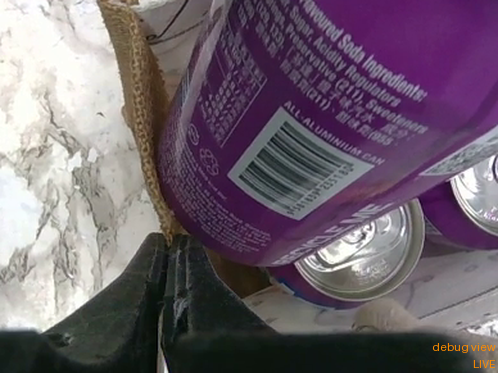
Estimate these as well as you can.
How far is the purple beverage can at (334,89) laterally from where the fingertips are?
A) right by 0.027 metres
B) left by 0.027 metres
A

